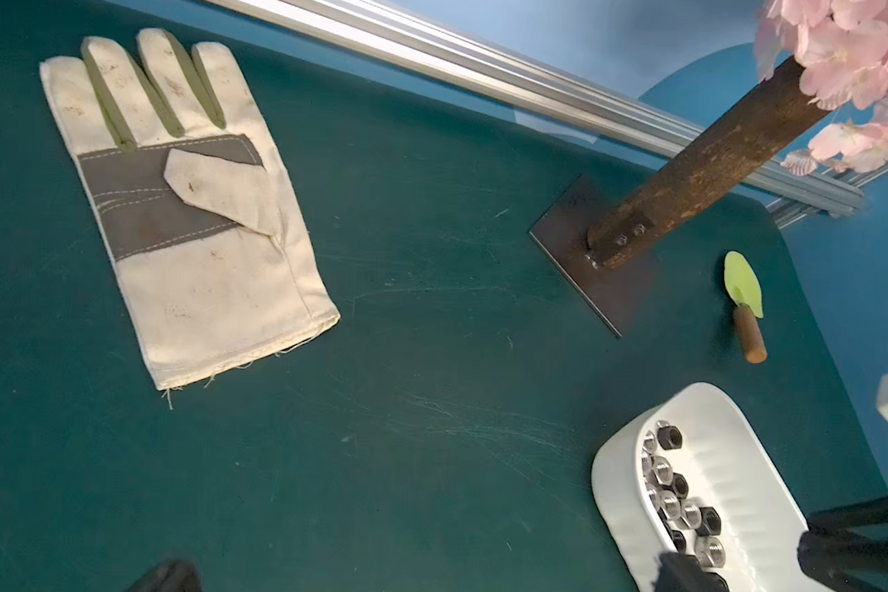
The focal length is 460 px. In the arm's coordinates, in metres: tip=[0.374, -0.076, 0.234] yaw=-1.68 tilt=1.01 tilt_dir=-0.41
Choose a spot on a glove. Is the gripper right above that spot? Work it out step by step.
Glove: pixel (167, 135)
Where the gripper would land: (269, 550)
Gap right in the picture ≈ -0.110 m
Gap up in the picture ≈ 0.248 m
Picture right, in the arm's axes = (cos(yaw), sin(yaw)) = (cos(-1.68), sin(-1.68)) = (-0.109, -0.994)
Picture up, in the arm's axes = (-sin(yaw), cos(yaw)) = (0.994, -0.109)
Move = gap right × picture right + gap up × picture up = -0.110 × (-0.109, -0.994) + 0.248 × (0.994, -0.109) = (0.259, 0.082) m
New position = tip + move = (0.374, -0.076) + (0.259, 0.082) = (0.633, 0.006) m
Distance to move = √(0.259² + 0.082²) = 0.272 m
Lined up (within 0.02 m)? 0.272 ≥ 0.02, so no
